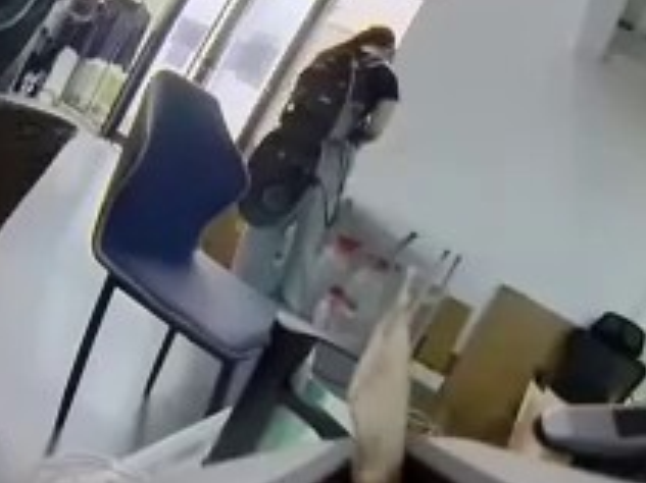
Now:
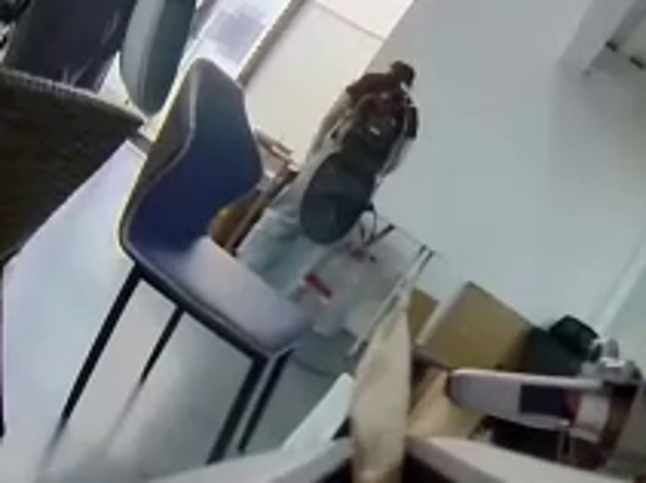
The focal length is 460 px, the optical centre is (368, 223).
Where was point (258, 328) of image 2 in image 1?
[227, 332]
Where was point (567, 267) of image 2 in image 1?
[607, 264]
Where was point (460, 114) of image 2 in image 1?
[478, 114]
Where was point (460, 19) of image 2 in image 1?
[467, 20]
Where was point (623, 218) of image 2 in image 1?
out of view
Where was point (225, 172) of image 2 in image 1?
[198, 180]
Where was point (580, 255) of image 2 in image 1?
[616, 247]
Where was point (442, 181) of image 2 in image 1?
[465, 184]
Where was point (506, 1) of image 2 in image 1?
out of view
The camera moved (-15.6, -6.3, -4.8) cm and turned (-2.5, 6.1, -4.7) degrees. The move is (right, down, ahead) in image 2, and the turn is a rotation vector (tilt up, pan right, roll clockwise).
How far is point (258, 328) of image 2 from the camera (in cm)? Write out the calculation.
In image 1: (227, 332)
Lens distortion: small
Corrected for the turn = (227, 332) rotated by (2.5, -6.1, 4.7) degrees = (165, 301)
Parallax in x = 165 - 258 = -93 px
Pixels from centre = 165 - 368 = -203 px
Depth = (focal length * move right - pixels from centre * move ahead) / parallax = (460 * (-15.6) - (-203) * (-4.8)) / (-93) = (-7176 - 974.4) / (-93) = -8150.4 / (-93) = 87.6 cm
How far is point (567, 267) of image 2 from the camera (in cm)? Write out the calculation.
In image 1: (607, 264)
Lens distortion: too large to triangulate
Estimated depth ~ 294.5 cm
